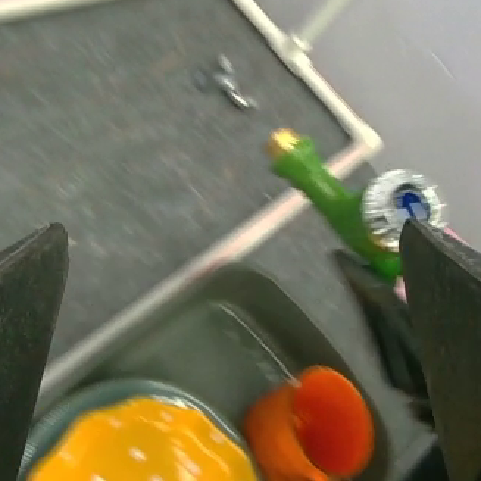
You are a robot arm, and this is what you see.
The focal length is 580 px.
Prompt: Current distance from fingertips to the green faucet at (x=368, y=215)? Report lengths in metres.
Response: 0.126

